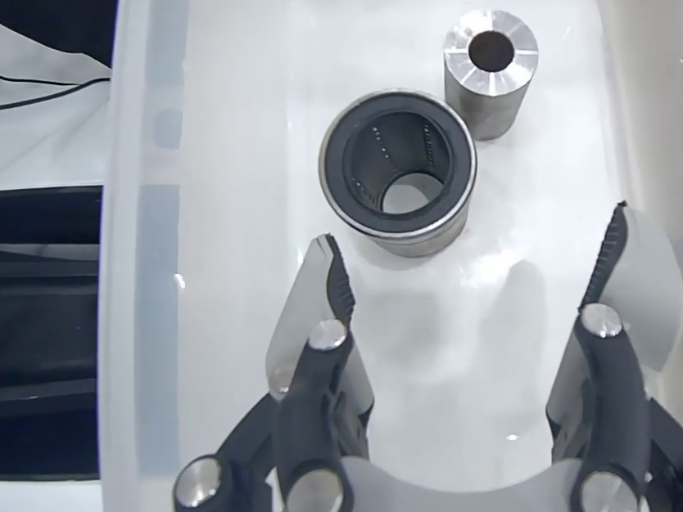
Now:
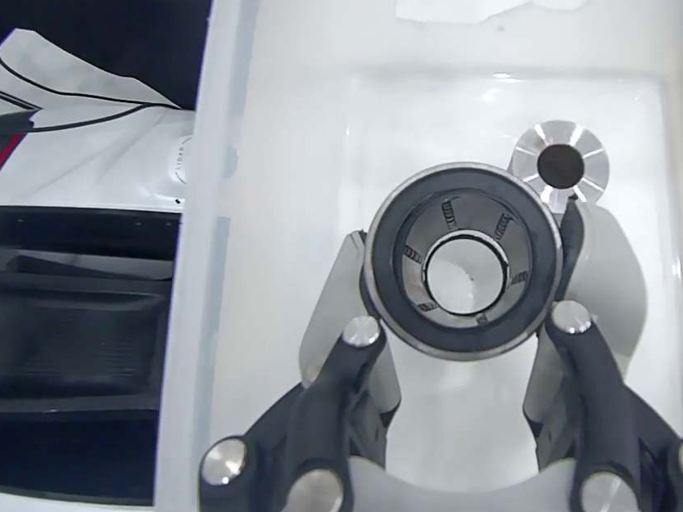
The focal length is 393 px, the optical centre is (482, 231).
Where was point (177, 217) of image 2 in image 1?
hidden
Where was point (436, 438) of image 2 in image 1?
[401, 338]
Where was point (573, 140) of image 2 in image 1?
[500, 25]
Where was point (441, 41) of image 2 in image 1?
out of view
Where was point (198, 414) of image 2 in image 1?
[144, 262]
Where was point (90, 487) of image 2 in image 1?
[78, 466]
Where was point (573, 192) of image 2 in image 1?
[506, 75]
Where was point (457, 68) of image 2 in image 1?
out of view
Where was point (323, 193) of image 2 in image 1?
[271, 114]
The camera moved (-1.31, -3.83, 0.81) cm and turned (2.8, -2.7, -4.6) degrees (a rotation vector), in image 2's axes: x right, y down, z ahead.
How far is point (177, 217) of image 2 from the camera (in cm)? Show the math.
Match in image 1: hidden, so can't triangulate
Depth ≈ 41.6 cm
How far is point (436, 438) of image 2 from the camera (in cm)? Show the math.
Match in image 1: (401, 338)
Lens distortion: small
Without the rotation = (401, 338) rotated by (-2.8, 2.7, 4.6) degrees = (410, 352)
Parallax in y = 352 − 438 = -86 px
Pixels from centre = 352 − 231 = 121 px
Depth = (focal length × move down − pixels from centre × move ahead) / parallax = (393 × (-3.83) − 121 × 0.81) / (-86) = (-1505.19 − 98.01) / (-86) = -1603.2 / (-86) = 18.6 cm
